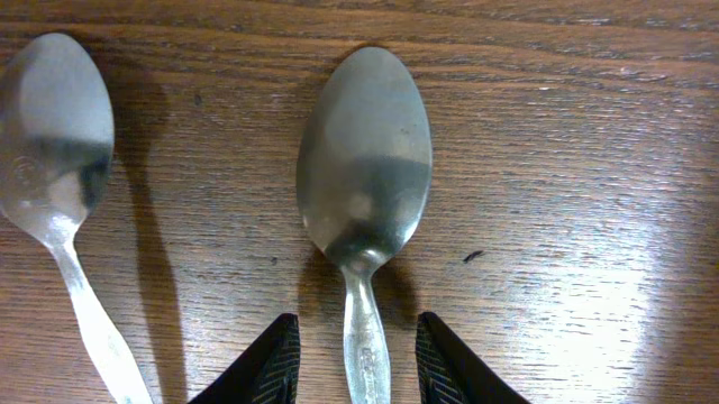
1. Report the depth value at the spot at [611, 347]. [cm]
10.1 centimeters
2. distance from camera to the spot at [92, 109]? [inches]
3.0 inches
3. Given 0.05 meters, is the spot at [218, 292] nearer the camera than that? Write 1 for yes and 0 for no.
0
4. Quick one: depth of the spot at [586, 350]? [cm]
10.2 centimeters
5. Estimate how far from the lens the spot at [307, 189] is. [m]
0.080 meters
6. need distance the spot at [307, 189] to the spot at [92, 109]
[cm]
4.8 centimeters
